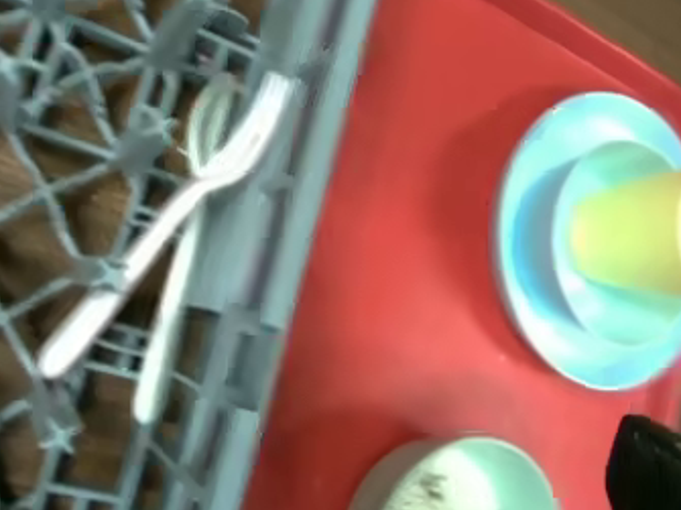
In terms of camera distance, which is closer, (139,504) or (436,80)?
(139,504)

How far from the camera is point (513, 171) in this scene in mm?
390

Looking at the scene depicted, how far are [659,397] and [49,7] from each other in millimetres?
437

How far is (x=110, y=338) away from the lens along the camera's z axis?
29.0 cm

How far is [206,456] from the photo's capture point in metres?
0.244

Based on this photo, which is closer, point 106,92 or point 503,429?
point 106,92

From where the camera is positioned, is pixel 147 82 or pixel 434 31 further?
pixel 434 31

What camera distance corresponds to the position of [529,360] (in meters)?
0.417

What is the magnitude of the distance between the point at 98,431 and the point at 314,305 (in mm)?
122

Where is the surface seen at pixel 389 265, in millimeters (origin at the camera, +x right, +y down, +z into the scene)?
(26, 5, 371)

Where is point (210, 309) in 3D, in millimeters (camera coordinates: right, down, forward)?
(-56, 23, 279)

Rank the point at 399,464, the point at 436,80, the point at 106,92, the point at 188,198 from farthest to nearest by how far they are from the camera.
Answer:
the point at 436,80, the point at 399,464, the point at 106,92, the point at 188,198

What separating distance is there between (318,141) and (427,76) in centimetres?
16.8

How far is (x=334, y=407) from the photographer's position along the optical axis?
35.4 centimetres

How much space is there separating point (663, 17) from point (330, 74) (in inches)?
14.15

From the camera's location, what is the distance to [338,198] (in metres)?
0.357

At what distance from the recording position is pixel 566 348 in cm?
42.0

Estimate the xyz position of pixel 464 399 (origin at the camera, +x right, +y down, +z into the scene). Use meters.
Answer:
(0.071, 0.083, 0.393)

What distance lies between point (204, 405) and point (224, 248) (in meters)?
0.065

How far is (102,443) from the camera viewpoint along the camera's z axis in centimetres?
29.4

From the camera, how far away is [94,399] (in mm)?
293

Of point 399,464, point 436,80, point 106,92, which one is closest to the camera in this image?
point 106,92

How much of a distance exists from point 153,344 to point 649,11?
1.395ft
